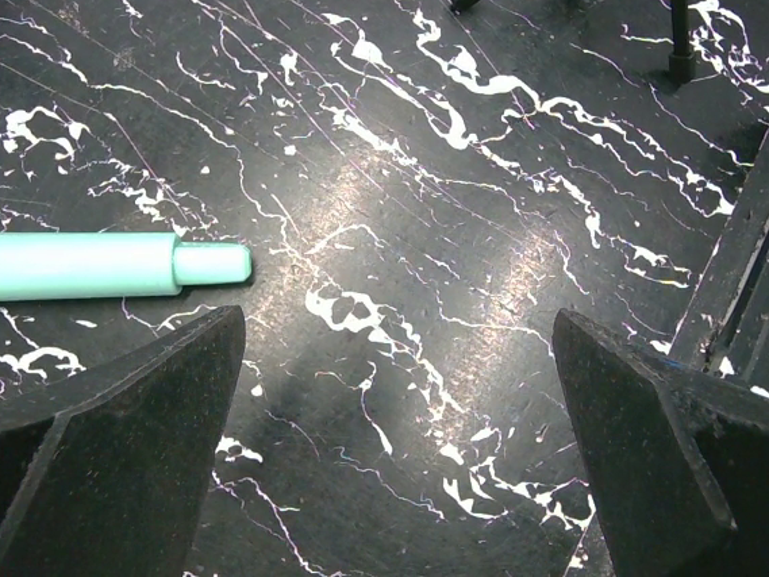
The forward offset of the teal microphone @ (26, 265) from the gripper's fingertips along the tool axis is 7 centimetres.
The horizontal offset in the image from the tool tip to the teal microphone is 18 centimetres left.
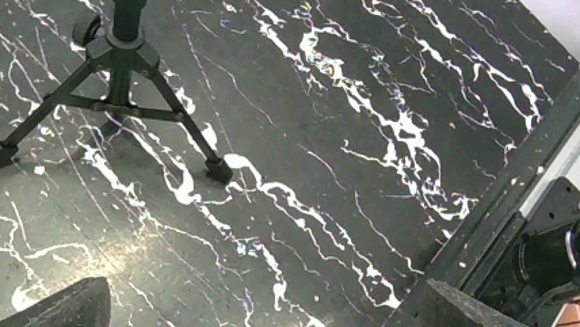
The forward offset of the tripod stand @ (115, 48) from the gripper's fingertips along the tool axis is 19 centimetres.
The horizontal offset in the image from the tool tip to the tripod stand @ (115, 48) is 9 centimetres left.
